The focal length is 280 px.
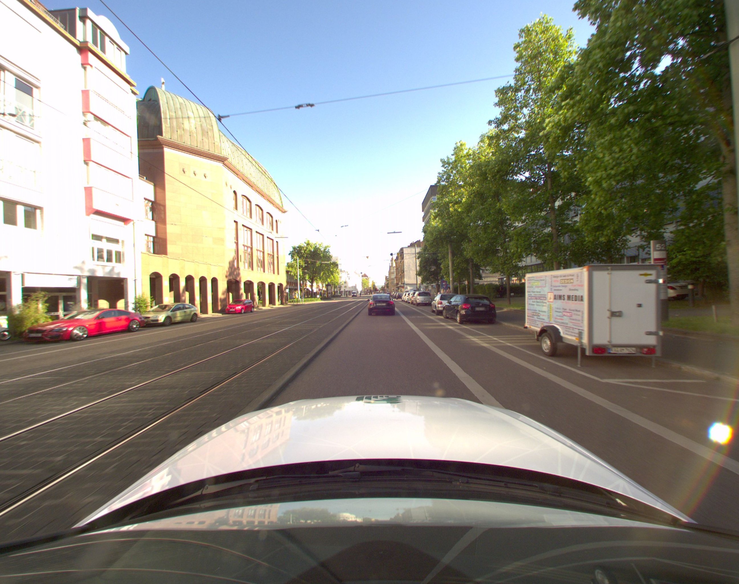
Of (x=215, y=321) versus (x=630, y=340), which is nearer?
(x=630, y=340)

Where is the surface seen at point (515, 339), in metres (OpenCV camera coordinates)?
(4.54, 1.57, 8.95)

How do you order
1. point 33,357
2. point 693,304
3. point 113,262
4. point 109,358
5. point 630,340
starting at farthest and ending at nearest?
point 113,262 → point 693,304 → point 33,357 → point 109,358 → point 630,340

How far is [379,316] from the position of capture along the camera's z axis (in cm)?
1887

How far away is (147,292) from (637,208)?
2779cm

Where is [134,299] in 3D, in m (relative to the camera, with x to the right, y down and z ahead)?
(-16.02, 0.62, 18.44)

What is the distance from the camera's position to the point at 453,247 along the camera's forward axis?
31.4 meters

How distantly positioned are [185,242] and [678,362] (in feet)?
108

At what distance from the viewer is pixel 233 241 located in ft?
104

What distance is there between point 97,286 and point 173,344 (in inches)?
614

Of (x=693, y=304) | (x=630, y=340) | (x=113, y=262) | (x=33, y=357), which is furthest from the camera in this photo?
(x=113, y=262)

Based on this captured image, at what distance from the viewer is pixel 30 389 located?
495cm

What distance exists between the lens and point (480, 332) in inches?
416

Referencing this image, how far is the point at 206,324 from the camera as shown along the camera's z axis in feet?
60.3

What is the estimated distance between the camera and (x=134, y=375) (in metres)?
5.57

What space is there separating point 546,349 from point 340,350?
17.1 ft

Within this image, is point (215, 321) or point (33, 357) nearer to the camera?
point (33, 357)

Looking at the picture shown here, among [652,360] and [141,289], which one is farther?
[141,289]

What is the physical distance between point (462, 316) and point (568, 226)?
793cm

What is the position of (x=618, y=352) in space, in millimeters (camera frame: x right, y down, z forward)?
(4891, 1227, 5541)

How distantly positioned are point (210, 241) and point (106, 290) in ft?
31.2

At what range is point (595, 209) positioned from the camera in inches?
417

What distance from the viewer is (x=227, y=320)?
21.3m
